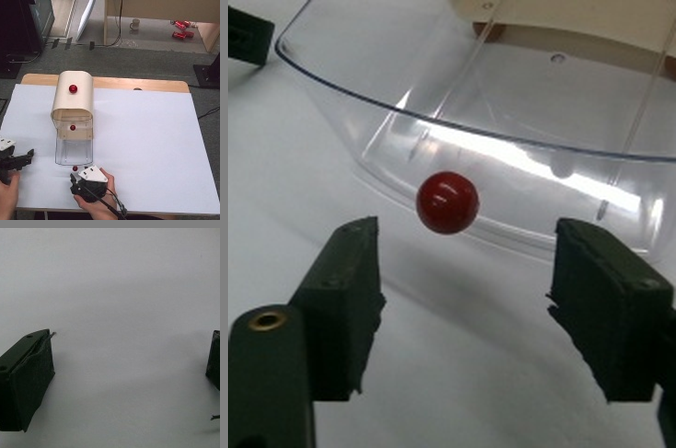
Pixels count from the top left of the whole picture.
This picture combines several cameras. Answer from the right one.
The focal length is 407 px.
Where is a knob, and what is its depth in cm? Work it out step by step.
Pixel: (447, 202)
Opposite edges: (415, 203), (479, 203)
Apparent size = 479 - 415 = 64 px
True size ≈ 1.7 cm
Distance = focal length * true size / apparent size = 407 * 1.7 / 64 = 10.8 cm
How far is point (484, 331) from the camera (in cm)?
12.3
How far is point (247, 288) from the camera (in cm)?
14.2
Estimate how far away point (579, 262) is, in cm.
8.2
